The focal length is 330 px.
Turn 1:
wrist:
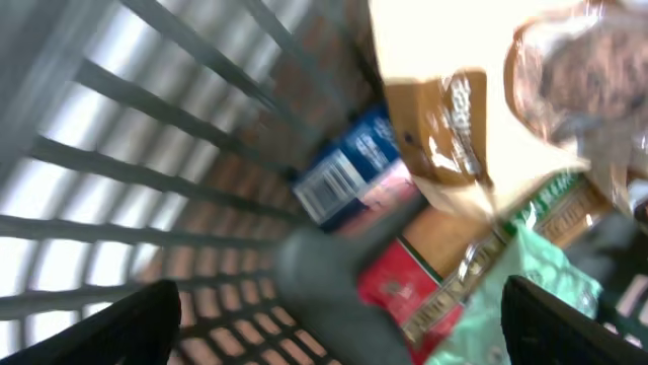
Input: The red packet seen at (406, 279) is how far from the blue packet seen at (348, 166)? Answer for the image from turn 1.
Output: about 3.6 inches
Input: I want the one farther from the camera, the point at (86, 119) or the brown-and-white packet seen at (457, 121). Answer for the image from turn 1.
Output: the brown-and-white packet seen at (457, 121)
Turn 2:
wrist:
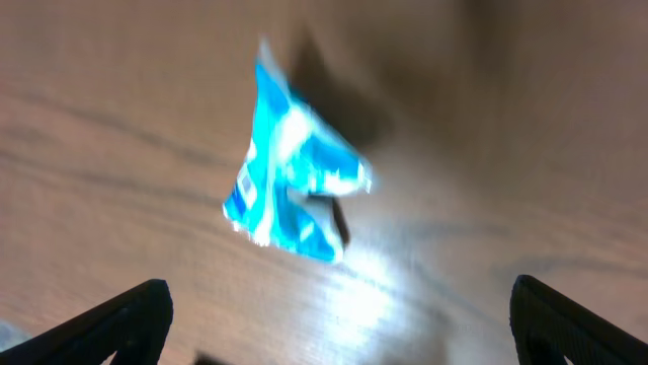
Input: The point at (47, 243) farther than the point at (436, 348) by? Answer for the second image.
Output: about 3.8 inches
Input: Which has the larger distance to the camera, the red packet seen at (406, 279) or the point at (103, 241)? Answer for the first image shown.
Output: the red packet seen at (406, 279)
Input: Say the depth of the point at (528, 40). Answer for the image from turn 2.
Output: about 9.6 inches
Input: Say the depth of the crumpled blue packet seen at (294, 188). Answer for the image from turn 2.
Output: about 8.9 inches
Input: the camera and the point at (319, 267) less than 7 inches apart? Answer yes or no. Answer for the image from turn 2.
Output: no
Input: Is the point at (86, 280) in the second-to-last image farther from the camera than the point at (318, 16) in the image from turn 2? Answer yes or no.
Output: no
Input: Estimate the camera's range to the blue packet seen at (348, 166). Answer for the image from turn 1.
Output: about 9.2 inches
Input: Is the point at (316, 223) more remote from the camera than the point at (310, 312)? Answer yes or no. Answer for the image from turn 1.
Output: no
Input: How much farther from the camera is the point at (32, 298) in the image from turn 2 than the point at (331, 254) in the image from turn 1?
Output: 2.9 inches
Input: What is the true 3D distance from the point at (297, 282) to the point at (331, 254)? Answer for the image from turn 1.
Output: about 1.6 inches
